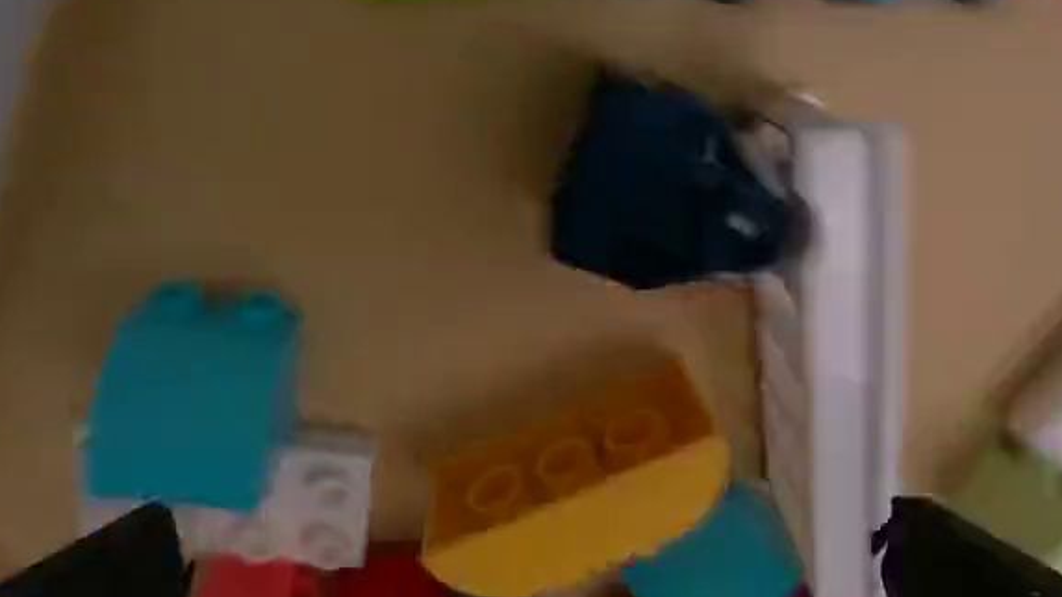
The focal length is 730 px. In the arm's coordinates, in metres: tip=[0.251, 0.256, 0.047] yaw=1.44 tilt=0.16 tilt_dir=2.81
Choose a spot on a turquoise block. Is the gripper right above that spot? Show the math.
Turquoise block: at (712, 584)
Where the gripper would land: (525, 339)
Gap right in the picture ≈ 0.040 m
Gap up in the picture ≈ -0.052 m
Picture right, in the arm's axes = (cos(yaw), sin(yaw)) = (cos(1.44), sin(1.44)) = (0.130, 0.991)
Picture up, in the arm's axes = (-sin(yaw), cos(yaw)) = (-0.991, 0.130)
Move = gap right * picture right + gap up * picture up = 0.040 * (0.130, 0.991) + (-0.052) * (-0.991, 0.130) = (0.057, 0.033) m
Goal = tip + move = (0.251, 0.256) + (0.057, 0.033) = (0.308, 0.289) m
Distance to move = sqrt(0.057^2 + 0.033^2) = 0.066 m
Lined up (within 0.02 m)? 0.066 >= 0.02, so no
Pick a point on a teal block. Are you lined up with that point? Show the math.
Teal block: at (193, 405)
Where the gripper would land: (525, 339)
Gap right in the picture ≈ -0.064 m
Gap up in the picture ≈ -0.002 m
Picture right, in the arm's axes = (cos(yaw), sin(yaw)) = (cos(1.44), sin(1.44)) = (0.130, 0.991)
Picture up, in the arm's axes = (-sin(yaw), cos(yaw)) = (-0.991, 0.130)
Move = gap right * picture right + gap up * picture up = -0.064 * (0.130, 0.991) + (-0.002) * (-0.991, 0.130) = (-0.006, -0.064) m
Goal = tip + move = (0.251, 0.256) + (-0.006, -0.064) = (0.245, 0.192) m
Distance to move = sqrt((-0.006)^2 + (-0.064)^2) = 0.064 m
Lined up (within 0.02 m)? 0.064 >= 0.02, so no
